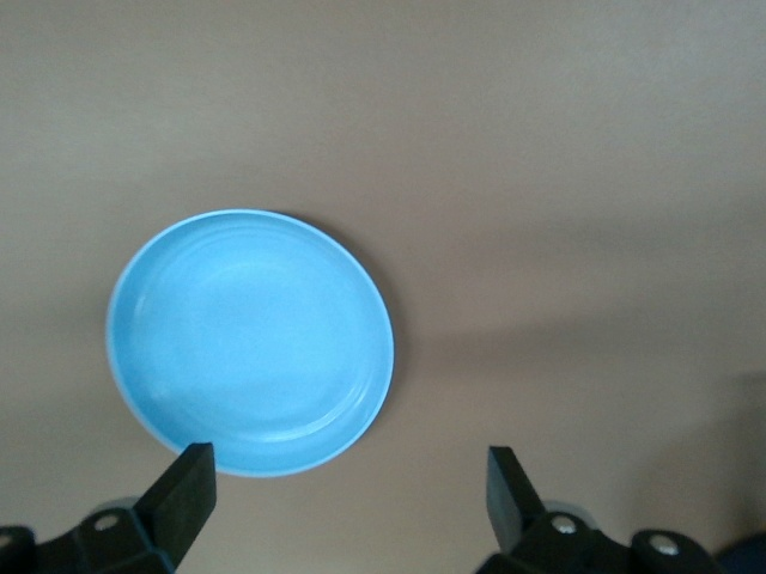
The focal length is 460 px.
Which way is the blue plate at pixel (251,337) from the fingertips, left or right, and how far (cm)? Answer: 8.8 to the left
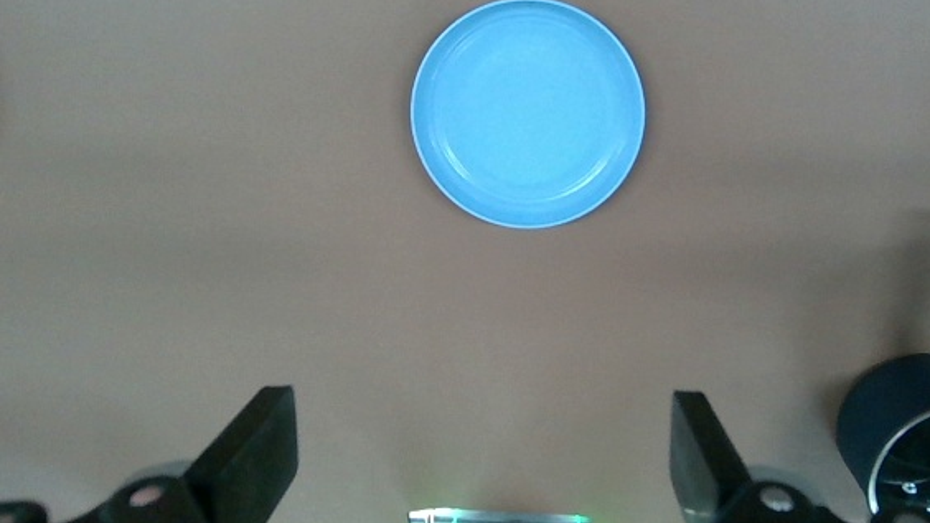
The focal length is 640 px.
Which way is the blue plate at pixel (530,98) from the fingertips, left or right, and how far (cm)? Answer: 1.3 to the right
